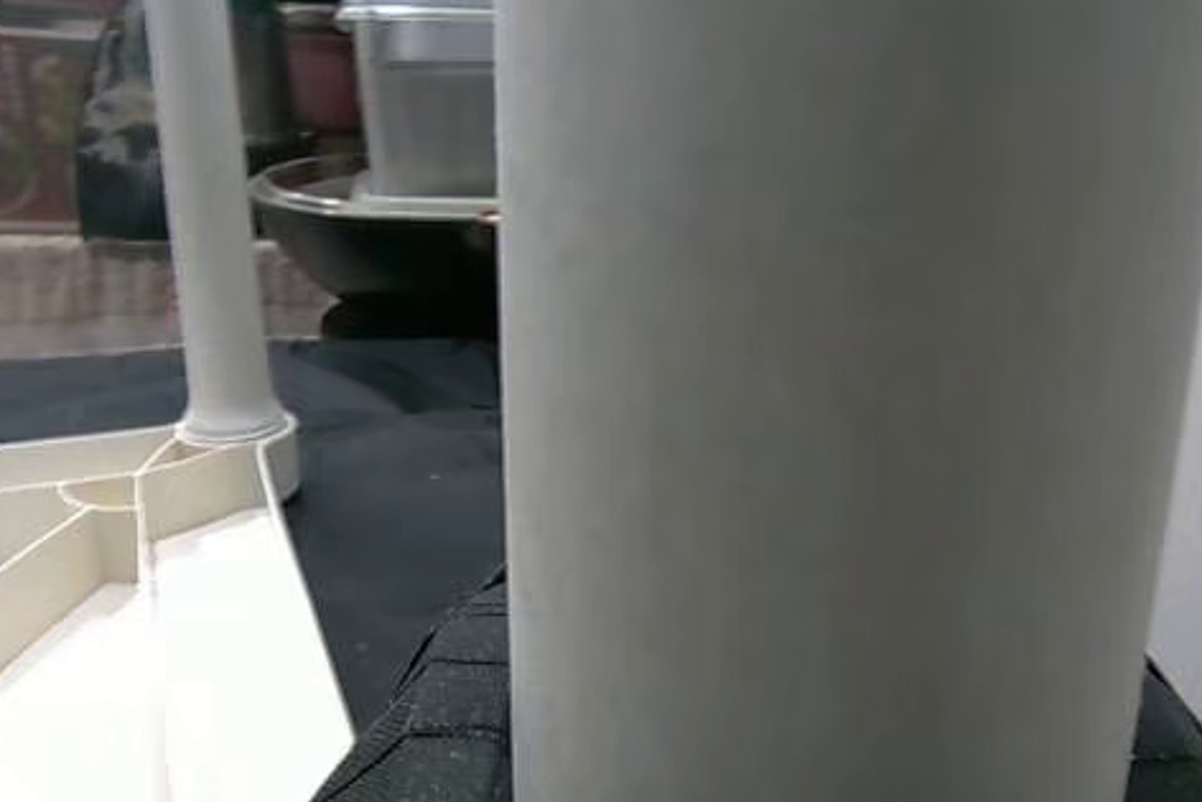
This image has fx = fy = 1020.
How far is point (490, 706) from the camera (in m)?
0.070
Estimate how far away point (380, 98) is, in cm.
70.6
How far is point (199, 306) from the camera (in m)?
0.451
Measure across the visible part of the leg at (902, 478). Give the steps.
True size ~ 4.0 cm
Opposite edges: (505, 478), (1172, 478)
Apparent size = 1172 - 505 = 667 px
